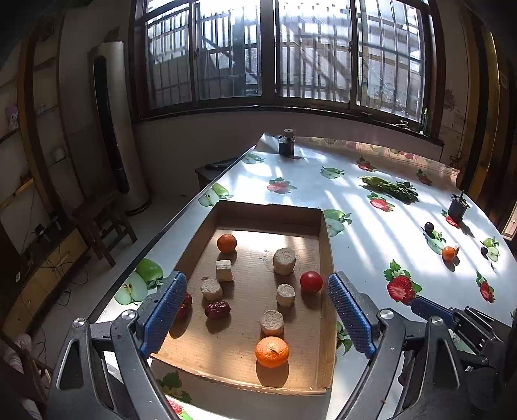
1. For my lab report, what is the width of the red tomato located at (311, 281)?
1.2 in
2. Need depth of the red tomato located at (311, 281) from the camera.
9.4 in
